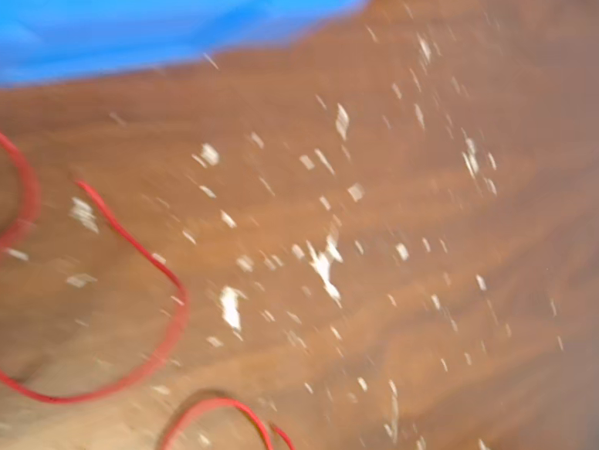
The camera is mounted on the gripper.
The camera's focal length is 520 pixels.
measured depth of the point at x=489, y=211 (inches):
14
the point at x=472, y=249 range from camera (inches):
14
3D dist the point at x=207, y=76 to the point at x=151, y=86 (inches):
1
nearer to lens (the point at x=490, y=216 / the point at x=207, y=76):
point at x=207, y=76
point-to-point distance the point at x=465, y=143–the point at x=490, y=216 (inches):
2
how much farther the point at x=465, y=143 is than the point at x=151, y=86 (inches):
7
